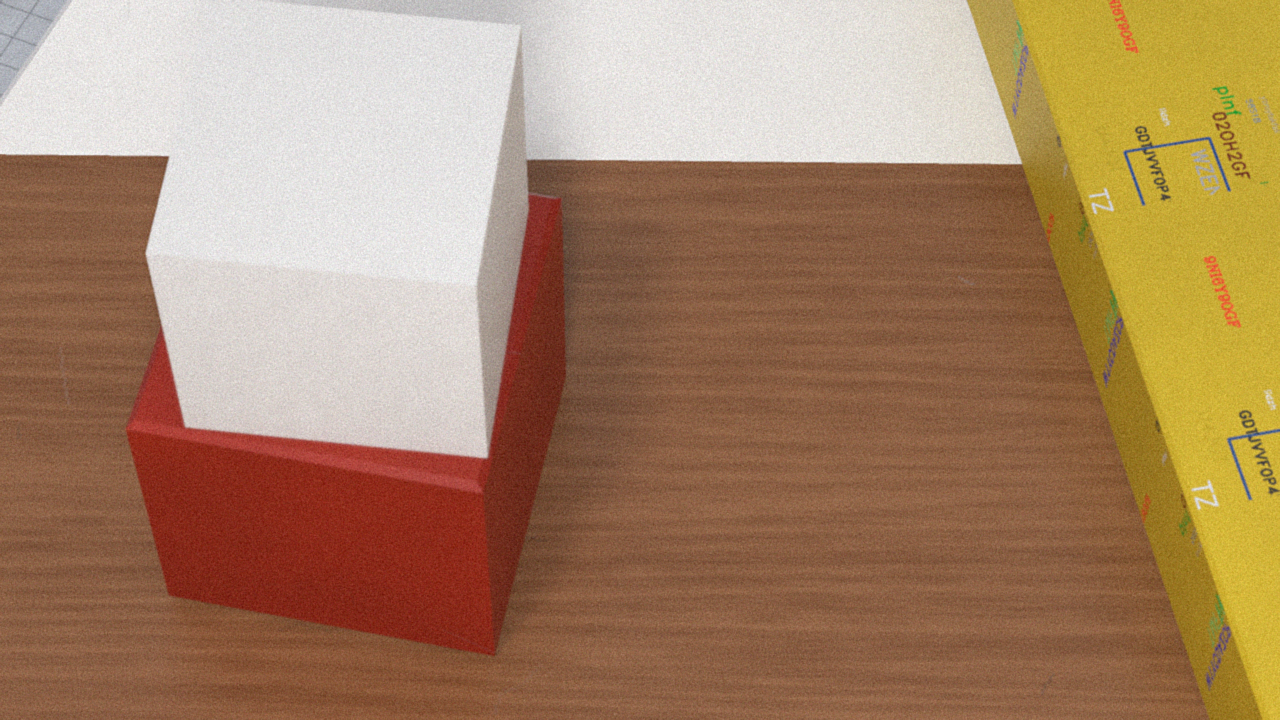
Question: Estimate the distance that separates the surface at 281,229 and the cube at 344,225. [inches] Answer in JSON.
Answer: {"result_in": 0.3}

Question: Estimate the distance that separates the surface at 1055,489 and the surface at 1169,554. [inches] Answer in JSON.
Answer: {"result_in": 1.0}

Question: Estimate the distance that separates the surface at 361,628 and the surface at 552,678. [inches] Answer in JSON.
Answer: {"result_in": 1.2}

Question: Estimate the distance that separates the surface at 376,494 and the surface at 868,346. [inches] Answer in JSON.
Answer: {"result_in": 4.1}

